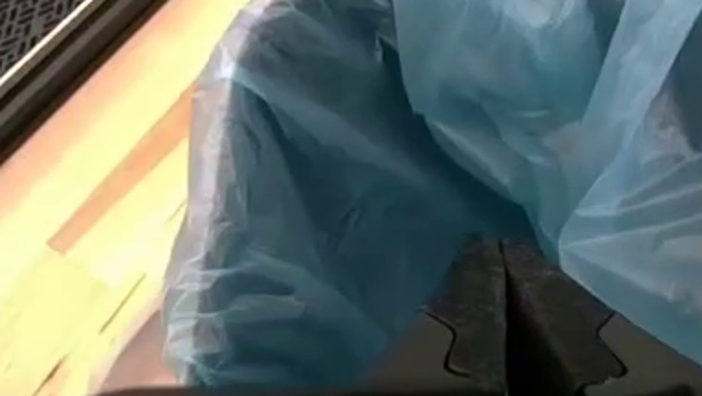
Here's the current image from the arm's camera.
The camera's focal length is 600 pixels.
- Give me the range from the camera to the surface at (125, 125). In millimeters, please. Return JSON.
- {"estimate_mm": 356}
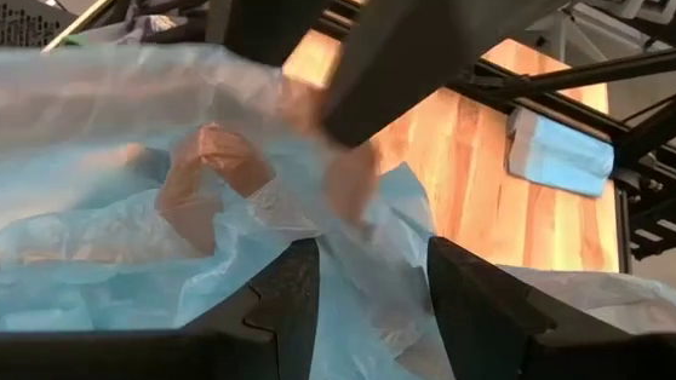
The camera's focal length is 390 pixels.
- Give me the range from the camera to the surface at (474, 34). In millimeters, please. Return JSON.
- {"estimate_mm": 76}
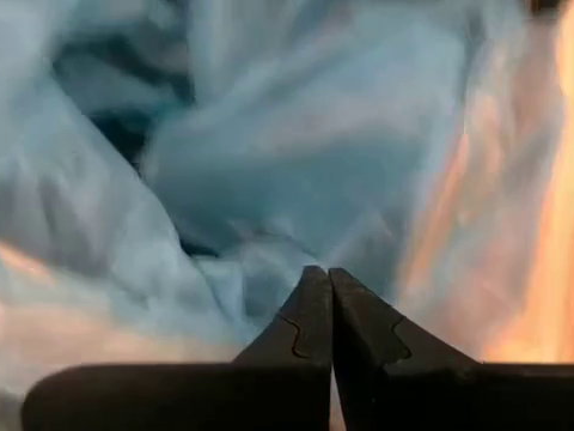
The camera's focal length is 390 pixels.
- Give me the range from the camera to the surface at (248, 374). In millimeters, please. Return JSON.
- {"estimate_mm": 35}
